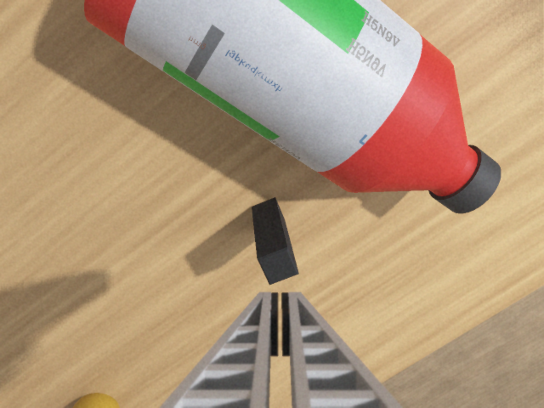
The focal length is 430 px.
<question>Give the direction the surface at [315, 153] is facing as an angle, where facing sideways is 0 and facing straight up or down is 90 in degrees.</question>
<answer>43</answer>
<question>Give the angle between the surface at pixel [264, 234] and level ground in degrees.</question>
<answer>90</answer>
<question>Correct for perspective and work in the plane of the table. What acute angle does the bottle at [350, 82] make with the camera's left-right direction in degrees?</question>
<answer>35</answer>
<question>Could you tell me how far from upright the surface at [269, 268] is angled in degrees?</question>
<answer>90</answer>
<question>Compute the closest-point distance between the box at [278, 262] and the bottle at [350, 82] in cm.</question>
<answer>3.1</answer>
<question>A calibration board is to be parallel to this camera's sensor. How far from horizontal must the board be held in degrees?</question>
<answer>24</answer>
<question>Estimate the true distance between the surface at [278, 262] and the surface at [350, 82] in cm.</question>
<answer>8.1</answer>
